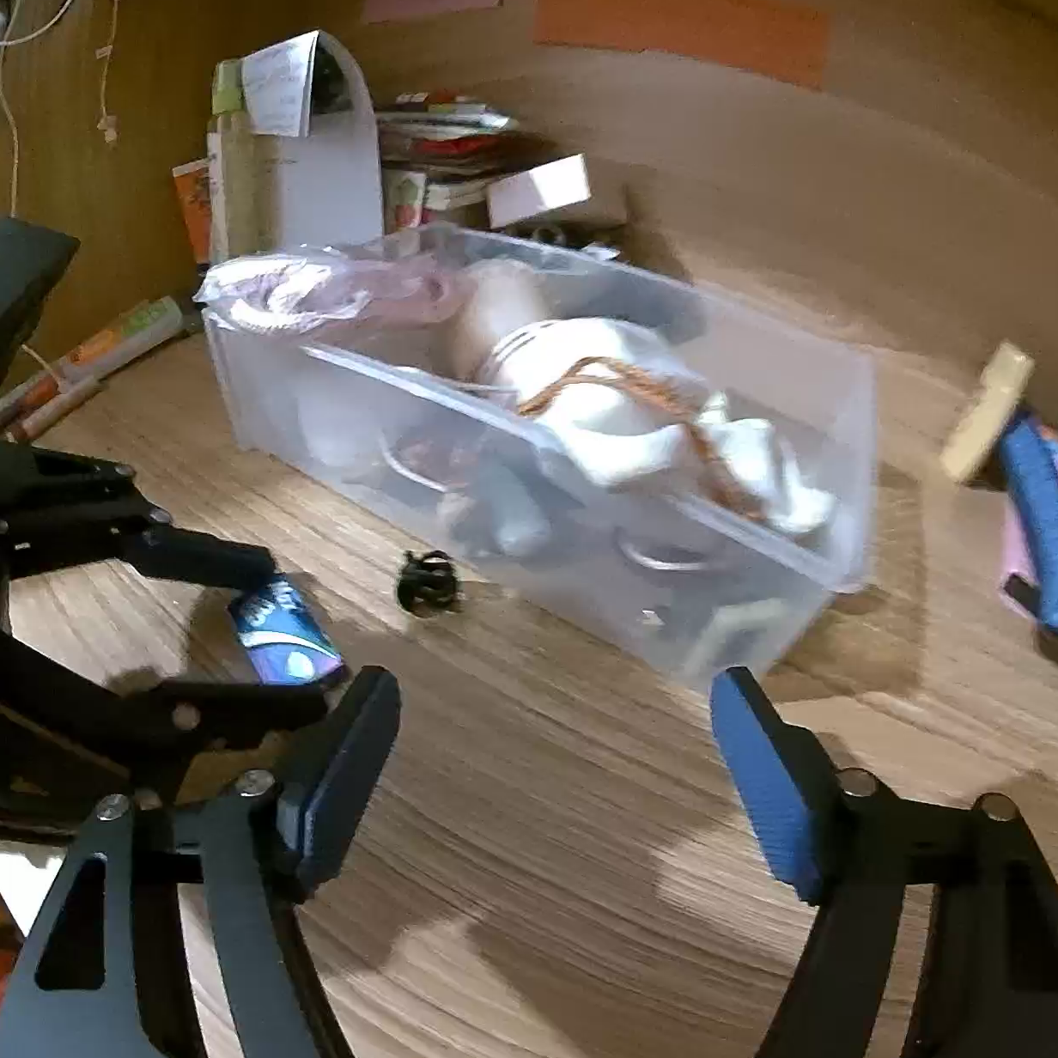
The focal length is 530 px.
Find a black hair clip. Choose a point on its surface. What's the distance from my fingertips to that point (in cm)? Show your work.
Where the fingertips would meet: pixel (557, 689), depth ~ 12.9 cm
Black hair clip: pixel (428, 582), depth ~ 17.6 cm
Ahead = object depth - fingertip depth = 17.6 - 12.9 = 4.7 cm
Right of the fingertips ~ -4.3 cm
Down from the fingertips ~ -2.3 cm
Total distance = sqrt(ahead**2 + right**2 + down**2) = sqrt(4.7**2 + (-4.3)**2 + (-2.3)**2) = 6.8 cm
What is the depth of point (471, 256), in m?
0.277
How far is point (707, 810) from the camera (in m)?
0.140
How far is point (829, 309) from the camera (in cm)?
30.7
